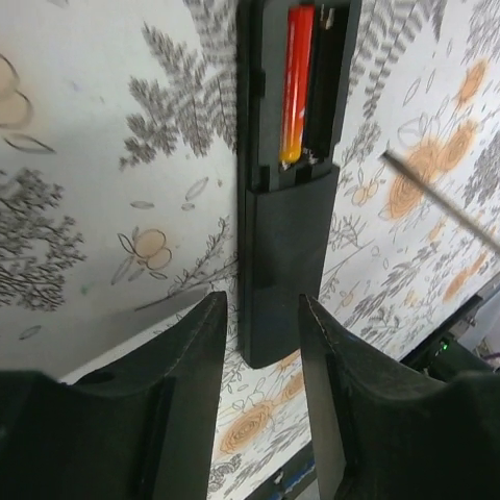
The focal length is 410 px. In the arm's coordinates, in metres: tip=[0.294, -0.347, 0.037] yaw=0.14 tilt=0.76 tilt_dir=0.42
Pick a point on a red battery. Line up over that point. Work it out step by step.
Red battery: at (300, 16)
Spot straight below the gripper: (243, 288)
Error right in the picture: about 0.019 m
Error up in the picture: about 0.089 m
Picture right, in the arm's axes = (cos(yaw), sin(yaw)) = (cos(0.14), sin(0.14)) = (0.990, 0.140)
Picture up, in the arm's axes = (-sin(yaw), cos(yaw)) = (-0.140, 0.990)
Move = error right * picture right + error up * picture up = 0.019 * (0.990, 0.140) + 0.089 * (-0.140, 0.990) = (0.006, 0.091) m
New position = tip + move = (0.294, -0.347) + (0.006, 0.091) = (0.300, -0.256) m
Length of the move = sqrt(0.006^2 + 0.091^2) = 0.091 m
Lined up already (within 0.02 m)? 0.091 >= 0.02, so no
